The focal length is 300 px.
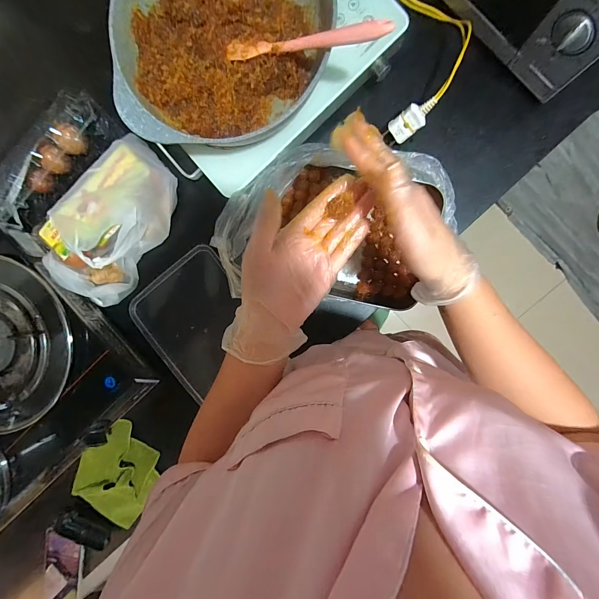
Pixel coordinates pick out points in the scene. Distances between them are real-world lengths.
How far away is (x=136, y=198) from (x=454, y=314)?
481 mm

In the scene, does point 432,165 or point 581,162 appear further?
point 581,162

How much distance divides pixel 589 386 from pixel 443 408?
157.6 centimetres

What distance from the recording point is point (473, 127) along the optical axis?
0.47 meters

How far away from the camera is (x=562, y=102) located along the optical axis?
0.45m

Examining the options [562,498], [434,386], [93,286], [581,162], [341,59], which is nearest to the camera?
[562,498]

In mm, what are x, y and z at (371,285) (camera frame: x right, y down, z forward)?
(119, -23, 494)

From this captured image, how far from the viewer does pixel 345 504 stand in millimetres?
170

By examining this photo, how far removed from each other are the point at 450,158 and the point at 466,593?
51.3cm

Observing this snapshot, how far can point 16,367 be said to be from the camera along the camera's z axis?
50.4cm

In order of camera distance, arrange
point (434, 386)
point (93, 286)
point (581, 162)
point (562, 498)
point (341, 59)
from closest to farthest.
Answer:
point (562, 498) < point (434, 386) < point (341, 59) < point (93, 286) < point (581, 162)

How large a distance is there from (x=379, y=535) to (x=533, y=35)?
583 mm

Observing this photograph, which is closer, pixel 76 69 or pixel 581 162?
pixel 76 69

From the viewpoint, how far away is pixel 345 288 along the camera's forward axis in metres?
0.50

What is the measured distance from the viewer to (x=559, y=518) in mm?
154

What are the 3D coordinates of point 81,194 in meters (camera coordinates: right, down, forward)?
(-0.343, -0.165, 0.475)

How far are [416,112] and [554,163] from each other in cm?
119.7

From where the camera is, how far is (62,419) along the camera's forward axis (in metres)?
0.62

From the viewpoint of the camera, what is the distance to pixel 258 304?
27.2 cm

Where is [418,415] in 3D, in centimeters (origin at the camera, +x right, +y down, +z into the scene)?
(8.2, 8.0, 20.7)

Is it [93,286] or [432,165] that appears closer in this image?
[432,165]

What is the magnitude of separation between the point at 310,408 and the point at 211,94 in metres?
0.43

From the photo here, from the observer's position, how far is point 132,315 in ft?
1.80
